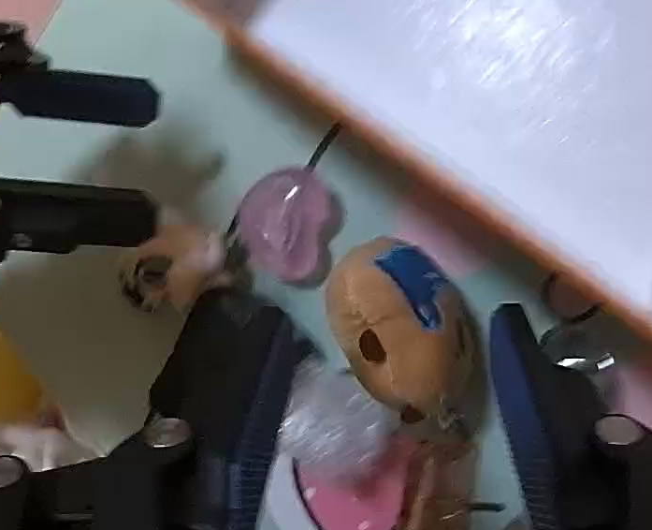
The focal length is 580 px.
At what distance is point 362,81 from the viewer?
19.0 centimetres

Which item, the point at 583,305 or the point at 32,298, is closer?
the point at 583,305

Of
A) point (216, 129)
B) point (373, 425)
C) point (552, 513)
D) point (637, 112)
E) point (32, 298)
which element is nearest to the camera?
point (552, 513)

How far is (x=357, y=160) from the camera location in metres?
0.19

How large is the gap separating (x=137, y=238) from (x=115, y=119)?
0.06 meters

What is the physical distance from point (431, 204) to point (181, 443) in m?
0.12

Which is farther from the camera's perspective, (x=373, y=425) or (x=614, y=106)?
(x=373, y=425)

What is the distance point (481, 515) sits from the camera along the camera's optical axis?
0.17 m

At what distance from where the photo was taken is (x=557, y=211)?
16.1 centimetres

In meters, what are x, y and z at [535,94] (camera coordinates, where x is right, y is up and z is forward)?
(0.065, 0.052, 0.165)

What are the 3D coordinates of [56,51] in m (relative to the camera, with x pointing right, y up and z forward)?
(-0.143, 0.104, 0.261)

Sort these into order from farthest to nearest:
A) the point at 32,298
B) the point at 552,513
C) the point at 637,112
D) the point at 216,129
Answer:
the point at 32,298 > the point at 216,129 > the point at 637,112 > the point at 552,513

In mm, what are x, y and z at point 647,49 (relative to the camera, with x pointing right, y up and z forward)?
(100, 65, 149)

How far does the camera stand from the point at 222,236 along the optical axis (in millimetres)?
206

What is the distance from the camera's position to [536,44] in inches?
6.49

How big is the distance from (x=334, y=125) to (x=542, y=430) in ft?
0.46

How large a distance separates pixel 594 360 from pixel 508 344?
0.08m

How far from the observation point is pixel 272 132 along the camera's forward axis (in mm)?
203

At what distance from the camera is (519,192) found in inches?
6.56

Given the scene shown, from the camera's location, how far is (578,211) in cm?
15.9

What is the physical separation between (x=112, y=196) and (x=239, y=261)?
71 mm

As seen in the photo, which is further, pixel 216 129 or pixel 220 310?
pixel 216 129

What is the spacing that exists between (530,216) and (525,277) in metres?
0.02
